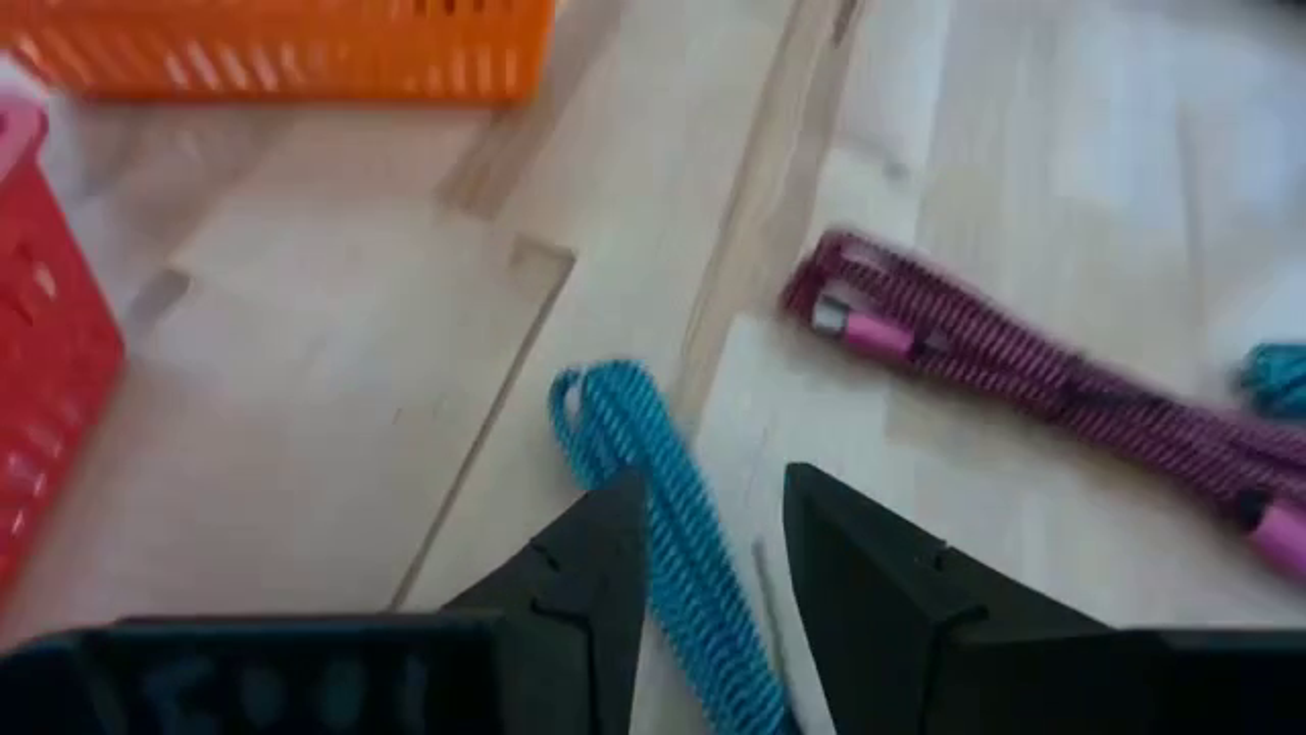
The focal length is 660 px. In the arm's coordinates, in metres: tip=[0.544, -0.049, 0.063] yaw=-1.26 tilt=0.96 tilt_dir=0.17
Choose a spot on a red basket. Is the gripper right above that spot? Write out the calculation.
Red basket: pixel (49, 368)
Where the gripper would land: (688, 534)
Gap right in the picture ~ -0.116 m
Gap up in the picture ~ 0.019 m
Picture right, in the arm's axes = (cos(yaw), sin(yaw)) = (cos(-1.26), sin(-1.26)) = (0.306, -0.952)
Picture up, in the arm's axes = (-sin(yaw), cos(yaw)) = (0.952, 0.306)
Move = gap right * picture right + gap up * picture up = -0.116 * (0.306, -0.952) + 0.019 * (0.952, 0.306) = (-0.017, 0.116) m
Target = tip + move = (0.544, -0.049) + (-0.017, 0.116) = (0.527, 0.067) m
Distance to move = sqrt((-0.017)**2 + 0.116**2) = 0.117 m
Lined up (within 0.02 m)? 0.117 >= 0.02, so no
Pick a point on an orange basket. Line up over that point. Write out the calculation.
Orange basket: pixel (286, 47)
Where the gripper would land: (688, 534)
Gap right in the picture ~ -0.104 m
Gap up in the picture ~ 0.115 m
Picture right, in the arm's axes = (cos(yaw), sin(yaw)) = (cos(-1.26), sin(-1.26)) = (0.306, -0.952)
Picture up, in the arm's axes = (-sin(yaw), cos(yaw)) = (0.952, 0.306)
Move = gap right * picture right + gap up * picture up = -0.104 * (0.306, -0.952) + 0.115 * (0.952, 0.306) = (0.078, 0.134) m
Target = tip + move = (0.544, -0.049) + (0.078, 0.134) = (0.622, 0.085) m
Distance to move = sqrt(0.078**2 + 0.134**2) = 0.155 m
Lined up to begin with (within 0.02 m)? 0.155 >= 0.02, so no
